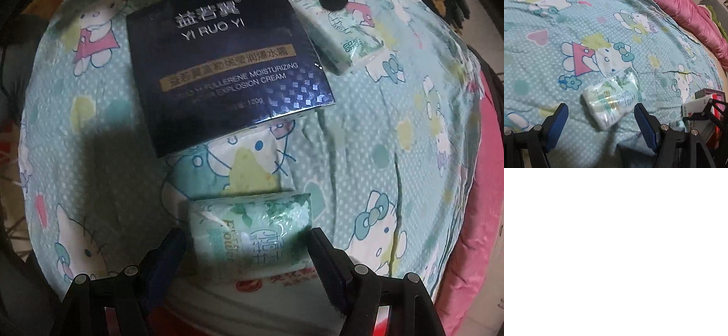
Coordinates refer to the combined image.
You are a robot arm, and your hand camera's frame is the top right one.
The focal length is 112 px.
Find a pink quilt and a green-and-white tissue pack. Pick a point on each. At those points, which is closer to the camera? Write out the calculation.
Pink quilt: pixel (685, 2), depth ≈ 34.6 cm
Green-and-white tissue pack: pixel (614, 99), depth ≈ 12.9 cm
Depths: 12.9 < 34.6
Answer: green-and-white tissue pack
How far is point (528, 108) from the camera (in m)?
0.109
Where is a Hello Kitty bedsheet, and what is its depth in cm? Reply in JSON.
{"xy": [548, 50], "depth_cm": 14.1}
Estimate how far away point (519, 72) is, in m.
0.117
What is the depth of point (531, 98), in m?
0.114
